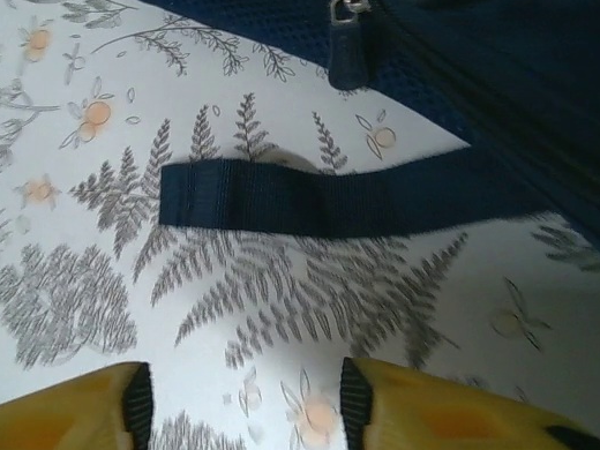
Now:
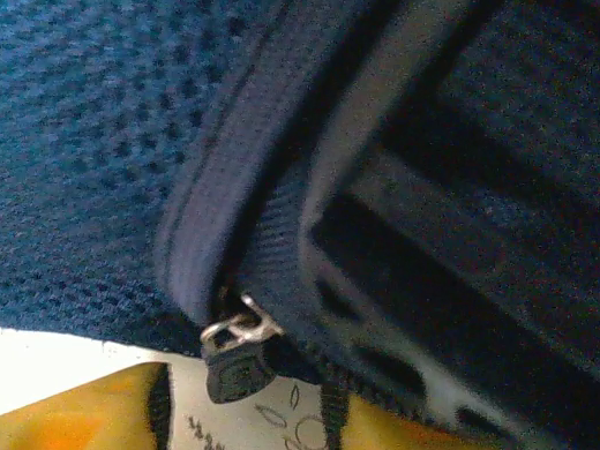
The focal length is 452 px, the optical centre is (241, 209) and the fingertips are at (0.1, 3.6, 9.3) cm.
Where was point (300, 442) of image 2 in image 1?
[376, 140]
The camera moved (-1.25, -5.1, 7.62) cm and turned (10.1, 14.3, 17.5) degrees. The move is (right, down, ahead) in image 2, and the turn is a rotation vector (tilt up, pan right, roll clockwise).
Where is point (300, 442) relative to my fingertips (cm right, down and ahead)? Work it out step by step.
In image 1: (376, 140)
Lens distortion: small
With the camera's turn undone = (376, 140) rotated by (-10.1, -14.3, -17.5) degrees = (246, 202)
Parallax in y = 202 - 442 = -240 px
Pixels from centre = 202 - 209 = -7 px
Depth = (focal length * move down - pixels from centre * move ahead) / parallax = (452 * (-5.1) - (-7) * 7.62) / (-240) = (-2305.2 - (-53.34)) / (-240) = -2251.86 / (-240) = 9.4 cm
Right of the camera = (x - centre x) * depth / focal length = (300 - 241) * 9.4 / 452 = 1.2 cm
Down from the camera = (y - centre y) * depth / focal length = (442 - 209) * 9.4 / 452 = 4.8 cm
From the fingertips = (right, down, depth) - fingertips = (1.2, 4.8, 9.4) - (0.1, 3.6, 9.3) = (1.1, 1.2, 0.1) cm
Between the fingers? maybe
